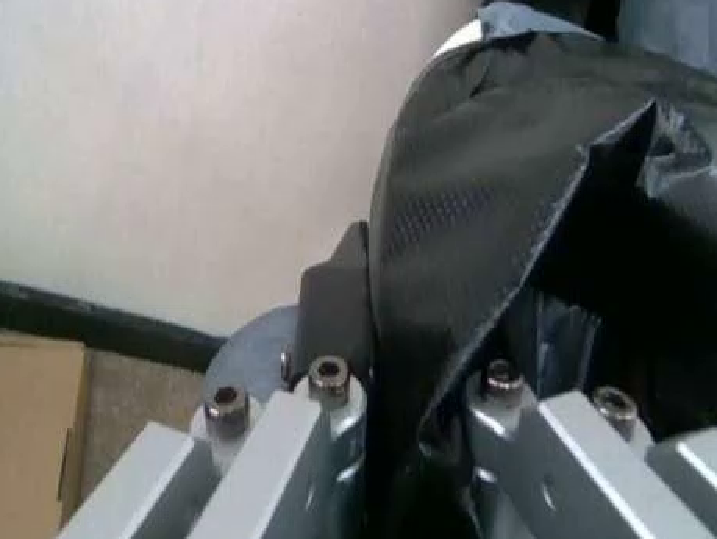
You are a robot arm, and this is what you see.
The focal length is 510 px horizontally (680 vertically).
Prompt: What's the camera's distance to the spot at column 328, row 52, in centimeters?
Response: 36.7 centimeters.

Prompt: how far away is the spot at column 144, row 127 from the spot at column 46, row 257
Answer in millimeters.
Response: 155 millimeters.

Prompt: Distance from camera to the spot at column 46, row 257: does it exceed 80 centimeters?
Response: No.

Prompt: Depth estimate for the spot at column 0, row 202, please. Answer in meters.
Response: 0.420 meters.

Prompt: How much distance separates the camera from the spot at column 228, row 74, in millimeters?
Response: 371 millimeters.

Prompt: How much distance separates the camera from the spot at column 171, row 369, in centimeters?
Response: 54.7 centimeters.

